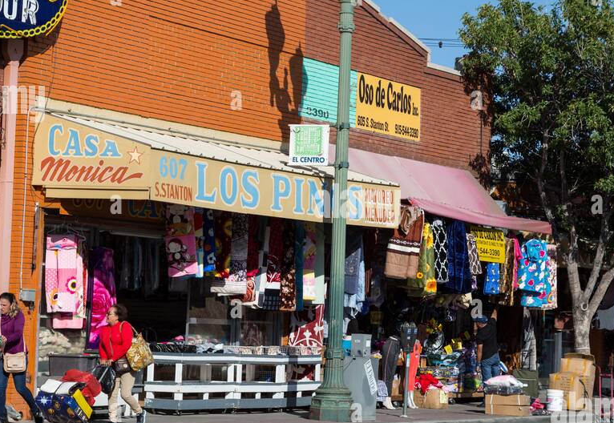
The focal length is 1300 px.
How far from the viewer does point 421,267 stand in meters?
23.8

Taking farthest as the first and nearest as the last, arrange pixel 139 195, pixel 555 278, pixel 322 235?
pixel 555 278
pixel 322 235
pixel 139 195

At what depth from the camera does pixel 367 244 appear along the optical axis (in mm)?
23842

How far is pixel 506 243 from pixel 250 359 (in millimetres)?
7368

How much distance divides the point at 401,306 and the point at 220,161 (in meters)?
7.56

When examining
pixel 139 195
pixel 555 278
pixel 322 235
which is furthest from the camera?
pixel 555 278

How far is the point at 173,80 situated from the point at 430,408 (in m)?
7.94

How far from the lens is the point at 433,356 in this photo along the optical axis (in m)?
26.0

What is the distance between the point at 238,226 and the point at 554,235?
9.76m

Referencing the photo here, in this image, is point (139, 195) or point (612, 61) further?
point (612, 61)

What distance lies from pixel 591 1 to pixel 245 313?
389 inches

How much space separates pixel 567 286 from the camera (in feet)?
105

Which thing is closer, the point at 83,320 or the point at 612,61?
the point at 83,320

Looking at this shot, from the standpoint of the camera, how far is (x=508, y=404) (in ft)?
77.5

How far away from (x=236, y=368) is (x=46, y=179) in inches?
185

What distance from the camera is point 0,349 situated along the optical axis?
17.0 metres

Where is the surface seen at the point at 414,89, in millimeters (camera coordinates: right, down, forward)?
(2232, -2529, 26878)

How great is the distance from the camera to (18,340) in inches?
680

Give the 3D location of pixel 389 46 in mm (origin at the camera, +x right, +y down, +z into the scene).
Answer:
(1661, -3327, 26279)

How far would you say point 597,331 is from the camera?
110ft

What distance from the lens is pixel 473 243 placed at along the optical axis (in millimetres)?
25400

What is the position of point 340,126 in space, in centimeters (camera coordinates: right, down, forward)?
(53, -135, 2060)

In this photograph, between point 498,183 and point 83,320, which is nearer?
point 83,320
